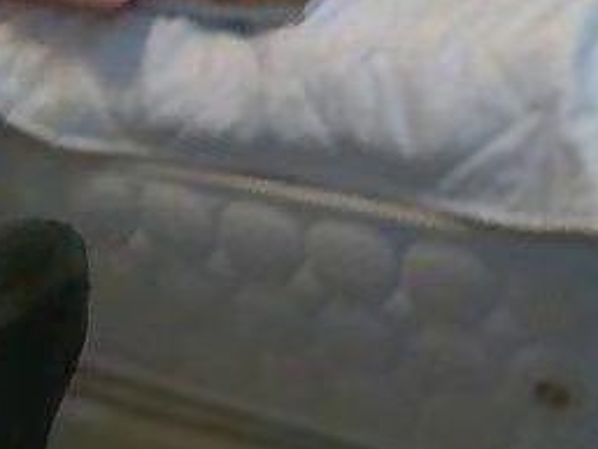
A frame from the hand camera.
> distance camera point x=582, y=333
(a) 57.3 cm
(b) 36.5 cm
a
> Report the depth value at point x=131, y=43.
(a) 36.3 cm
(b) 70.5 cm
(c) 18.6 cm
b
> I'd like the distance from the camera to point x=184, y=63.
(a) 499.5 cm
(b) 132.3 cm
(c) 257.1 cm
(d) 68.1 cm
d
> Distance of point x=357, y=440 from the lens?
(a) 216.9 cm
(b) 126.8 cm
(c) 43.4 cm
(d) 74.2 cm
d
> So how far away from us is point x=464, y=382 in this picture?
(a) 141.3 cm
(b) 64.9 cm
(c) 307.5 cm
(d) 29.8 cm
b
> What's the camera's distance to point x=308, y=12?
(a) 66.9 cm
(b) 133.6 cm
a
